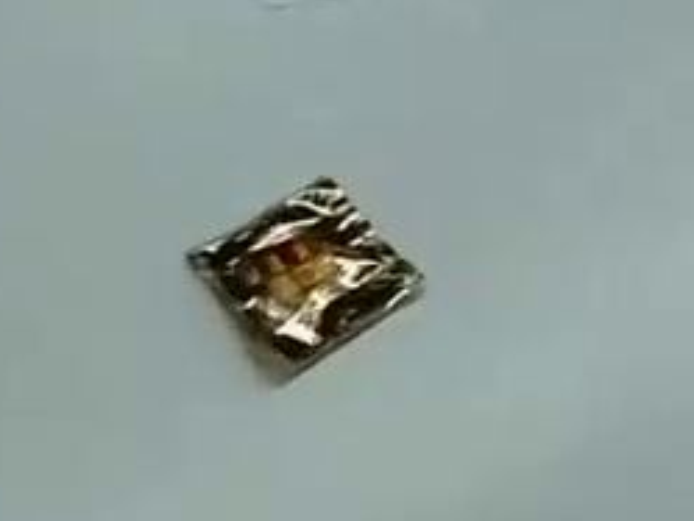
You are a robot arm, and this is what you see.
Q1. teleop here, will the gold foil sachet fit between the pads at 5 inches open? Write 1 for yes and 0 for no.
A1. 1

